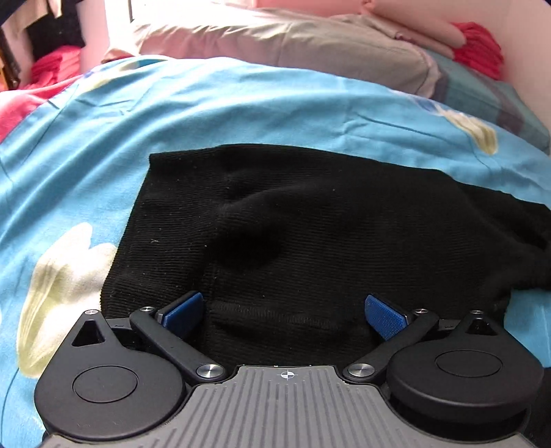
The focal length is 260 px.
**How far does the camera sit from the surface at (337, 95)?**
Roughly 10.5 in.

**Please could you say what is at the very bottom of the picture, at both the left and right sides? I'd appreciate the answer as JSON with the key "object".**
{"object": "gripper fingers"}

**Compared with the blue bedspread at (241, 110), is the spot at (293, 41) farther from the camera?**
Yes.

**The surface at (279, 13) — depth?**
Roughly 28.8 in.

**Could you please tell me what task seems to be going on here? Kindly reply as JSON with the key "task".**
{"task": "handling or folding a piece of clothing"}

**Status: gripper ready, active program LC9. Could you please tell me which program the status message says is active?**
Program LC9

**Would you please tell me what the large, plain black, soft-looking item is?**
It is a piece of black fabric that looks like a garment.

